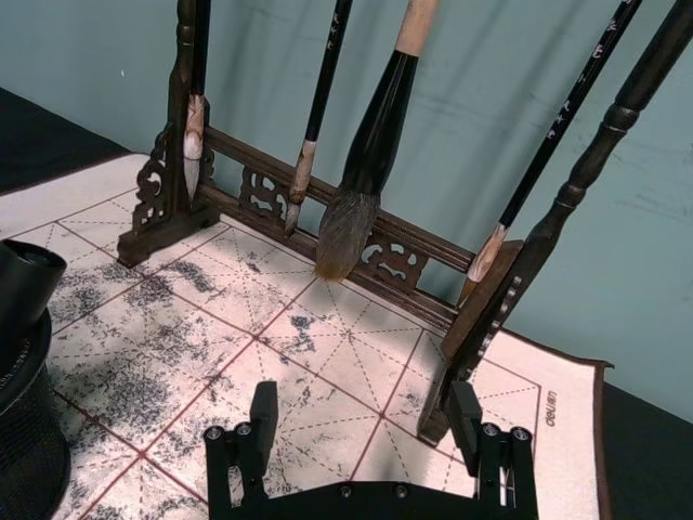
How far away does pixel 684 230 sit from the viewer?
29.6 centimetres

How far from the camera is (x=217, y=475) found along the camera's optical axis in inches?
4.79

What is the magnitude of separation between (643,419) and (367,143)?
0.303 m

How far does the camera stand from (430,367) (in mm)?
316

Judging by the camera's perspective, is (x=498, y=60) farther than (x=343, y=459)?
Yes

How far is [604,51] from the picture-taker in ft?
0.562

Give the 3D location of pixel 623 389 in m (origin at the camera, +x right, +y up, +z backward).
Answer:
(0.239, -0.111, -0.362)

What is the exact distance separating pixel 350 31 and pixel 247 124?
129 millimetres

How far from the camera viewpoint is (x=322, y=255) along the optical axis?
0.861 feet

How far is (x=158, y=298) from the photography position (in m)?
0.302

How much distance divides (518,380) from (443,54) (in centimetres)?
25.0

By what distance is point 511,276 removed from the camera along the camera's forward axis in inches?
9.38

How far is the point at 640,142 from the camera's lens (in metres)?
0.284

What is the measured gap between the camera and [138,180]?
29.5 centimetres

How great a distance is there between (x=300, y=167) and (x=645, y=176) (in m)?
0.237

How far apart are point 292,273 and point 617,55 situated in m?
0.274

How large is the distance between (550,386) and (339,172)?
24.7cm

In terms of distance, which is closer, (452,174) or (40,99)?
(452,174)

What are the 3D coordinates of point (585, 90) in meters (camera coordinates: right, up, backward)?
(0.103, 0.073, -0.181)

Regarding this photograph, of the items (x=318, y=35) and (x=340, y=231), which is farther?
(x=318, y=35)

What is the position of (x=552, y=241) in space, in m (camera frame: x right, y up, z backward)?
(0.110, 0.010, -0.224)

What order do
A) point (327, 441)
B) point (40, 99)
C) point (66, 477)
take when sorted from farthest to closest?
point (40, 99)
point (327, 441)
point (66, 477)

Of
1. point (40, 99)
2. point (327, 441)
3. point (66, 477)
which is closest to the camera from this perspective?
point (66, 477)
